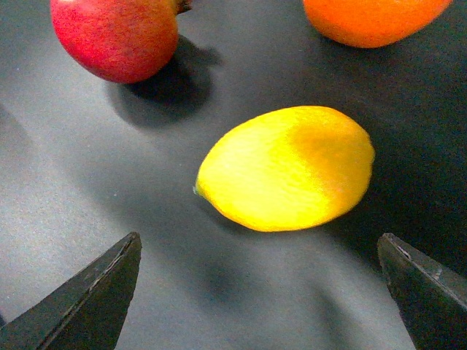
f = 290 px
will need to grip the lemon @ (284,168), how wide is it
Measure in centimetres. It measures about 5.4 cm.
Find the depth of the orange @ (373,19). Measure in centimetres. I'd say 15.6 cm.
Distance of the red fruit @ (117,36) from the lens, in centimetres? About 16.2 cm.
